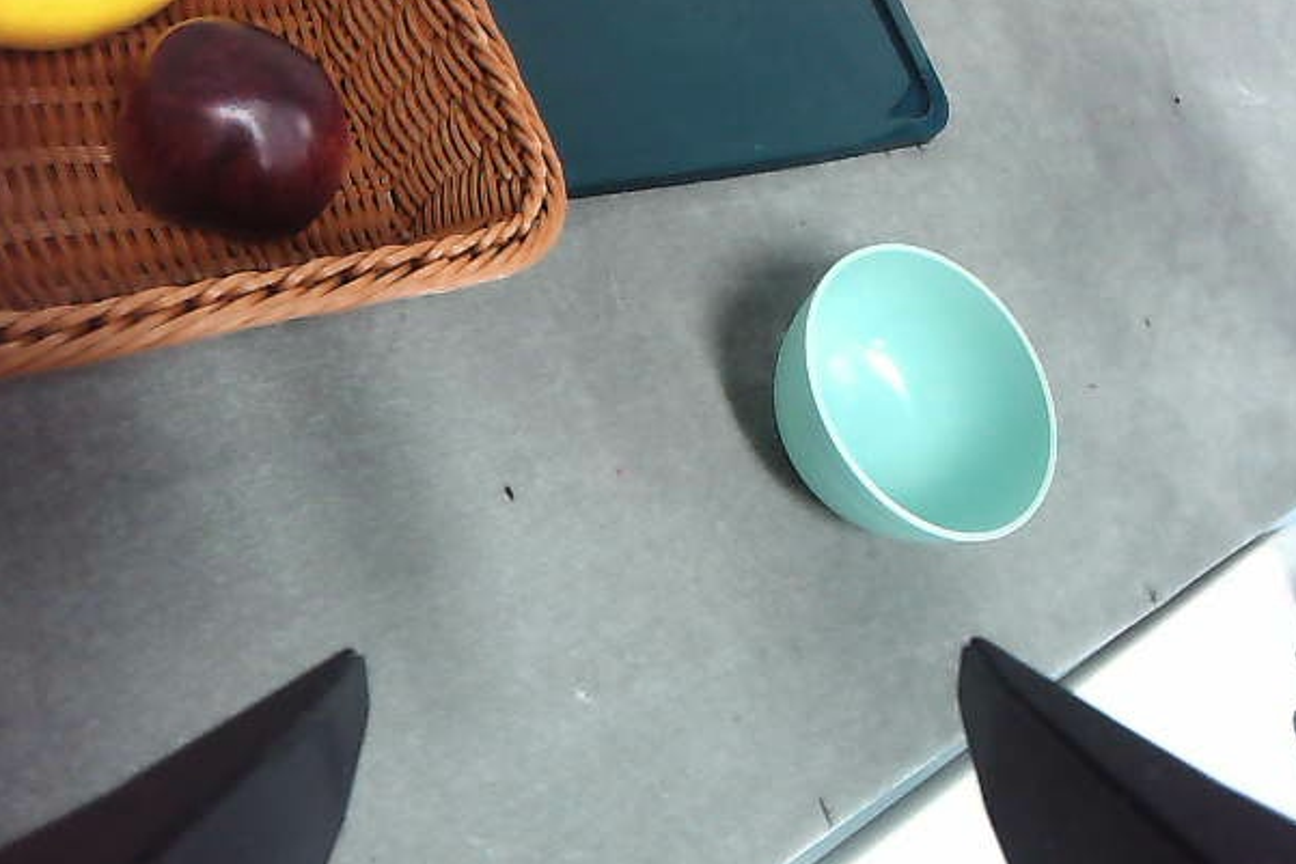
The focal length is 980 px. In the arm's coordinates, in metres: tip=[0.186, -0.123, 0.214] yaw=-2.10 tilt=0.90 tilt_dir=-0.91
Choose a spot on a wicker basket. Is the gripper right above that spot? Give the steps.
Wicker basket: pixel (447, 199)
Going straight down, the gripper lands at: (385, 819)
Offset right in the picture ~ -0.010 m (measured in the arm's xy plane; from this camera angle, the point appears right of the landing spot)
Offset up in the picture ~ 0.190 m
Picture right, in the arm's axes = (cos(yaw), sin(yaw)) = (cos(-2.10), sin(-2.10)) = (-0.505, -0.863)
Picture up, in the arm's axes = (-sin(yaw), cos(yaw)) = (0.863, -0.505)
Move = offset right * picture right + offset up * picture up = -0.010 * (-0.505, -0.863) + 0.190 * (0.863, -0.505) = (0.169, -0.087) m
Goal = tip + move = (0.186, -0.123) + (0.169, -0.087) = (0.355, -0.210) m
Length of the move = sqrt(0.169**2 + (-0.087)**2) = 0.190 m
Lined up (within 0.02 m)? 0.190 >= 0.02, so no
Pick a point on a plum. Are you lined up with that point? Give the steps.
Plum: pixel (233, 128)
Going straight down, the gripper lands at: (385, 819)
Offset right in the picture ~ -0.073 m
Offset up in the picture ~ 0.163 m
Picture right, in the arm's axes = (cos(yaw), sin(yaw)) = (cos(-2.10), sin(-2.10)) = (-0.505, -0.863)
Picture up, in the arm's axes = (-sin(yaw), cos(yaw)) = (0.863, -0.505)
Move = offset right * picture right + offset up * picture up = -0.073 * (-0.505, -0.863) + 0.163 * (0.863, -0.505) = (0.178, -0.019) m
Goal = tip + move = (0.186, -0.123) + (0.178, -0.019) = (0.364, -0.142) m
Length of the move = sqrt(0.178**2 + (-0.019)**2) = 0.179 m
Lined up (within 0.02 m)? 0.179 >= 0.02, so no
